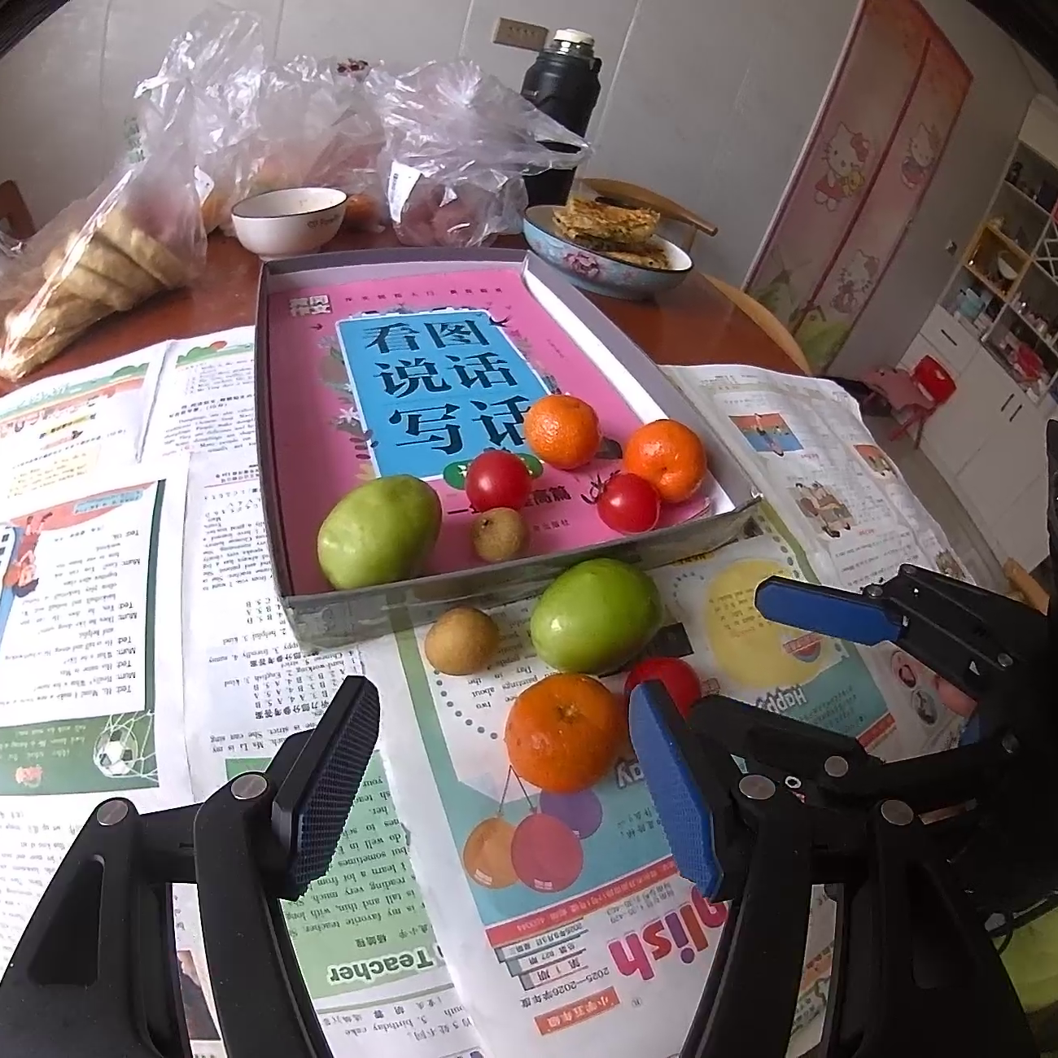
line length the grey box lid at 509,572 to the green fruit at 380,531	1.9 inches
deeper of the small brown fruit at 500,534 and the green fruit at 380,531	the small brown fruit
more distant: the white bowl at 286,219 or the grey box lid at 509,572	the white bowl
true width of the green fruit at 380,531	1.8 inches
